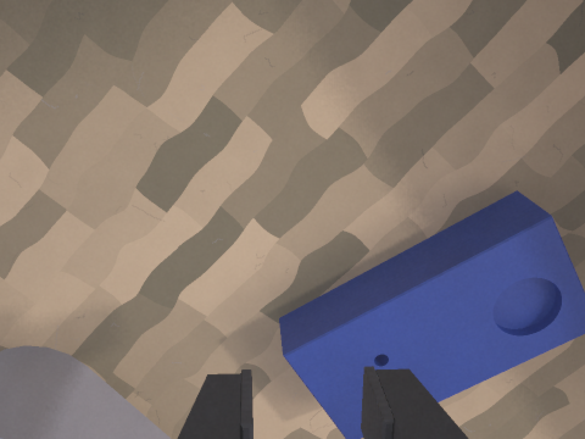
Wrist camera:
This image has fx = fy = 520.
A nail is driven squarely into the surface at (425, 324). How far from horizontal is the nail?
90°

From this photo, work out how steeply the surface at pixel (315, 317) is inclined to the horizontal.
90°

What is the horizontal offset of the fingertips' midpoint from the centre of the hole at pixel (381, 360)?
4.1 centimetres

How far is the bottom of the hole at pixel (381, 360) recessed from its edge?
0.4 centimetres

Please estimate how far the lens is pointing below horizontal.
66°

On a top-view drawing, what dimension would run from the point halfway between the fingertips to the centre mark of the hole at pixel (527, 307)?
7.3 centimetres

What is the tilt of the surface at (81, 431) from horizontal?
90°

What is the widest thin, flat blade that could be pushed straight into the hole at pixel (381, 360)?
0.5 centimetres

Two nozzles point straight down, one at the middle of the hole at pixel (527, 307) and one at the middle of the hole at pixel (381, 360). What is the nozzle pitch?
4.7 centimetres

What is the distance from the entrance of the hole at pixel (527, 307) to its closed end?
0.4 centimetres

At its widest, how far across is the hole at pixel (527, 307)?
2.1 centimetres

